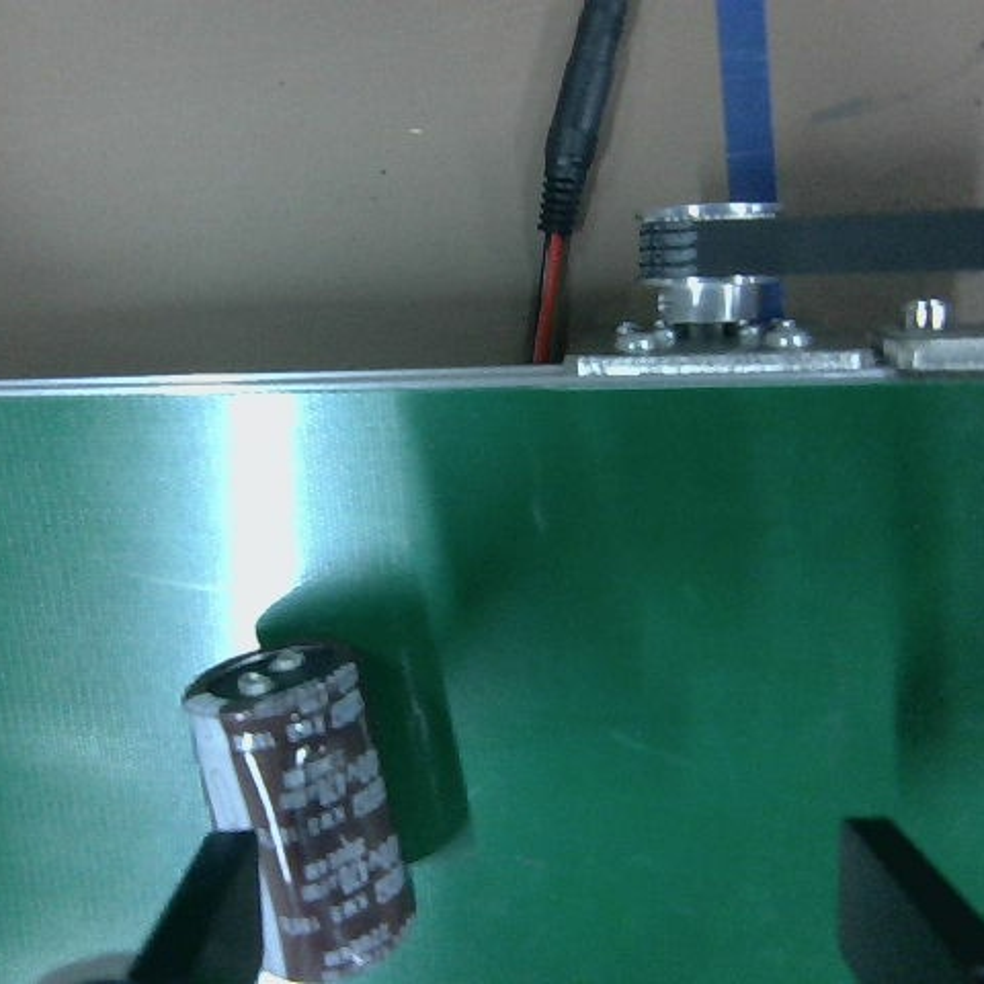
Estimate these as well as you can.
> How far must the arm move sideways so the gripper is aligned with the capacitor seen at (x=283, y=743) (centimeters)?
Left by 4.3 centimeters
